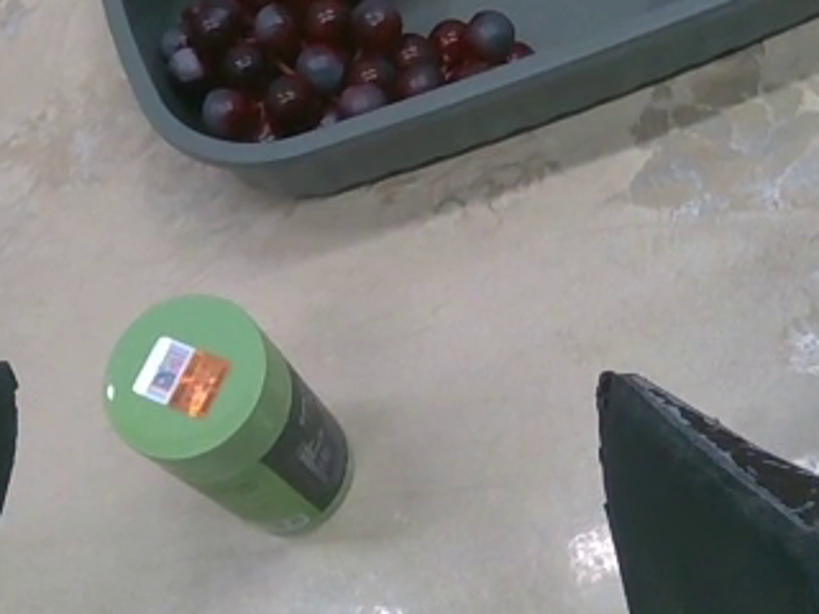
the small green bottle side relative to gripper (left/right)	Left
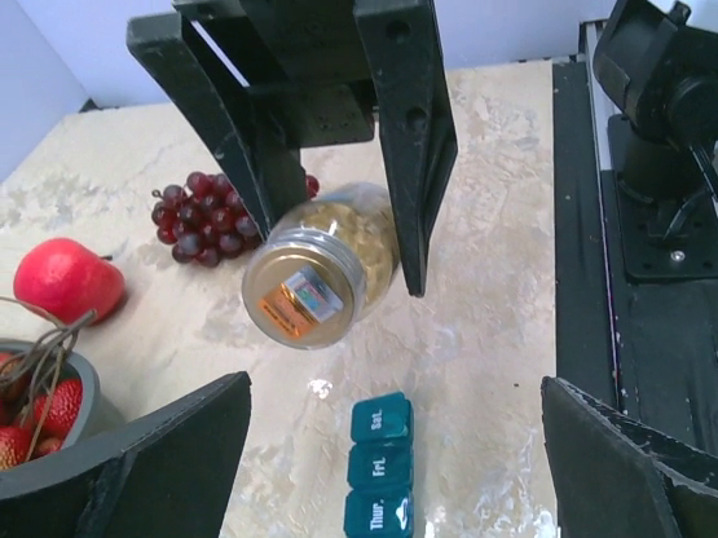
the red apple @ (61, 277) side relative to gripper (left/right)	Left
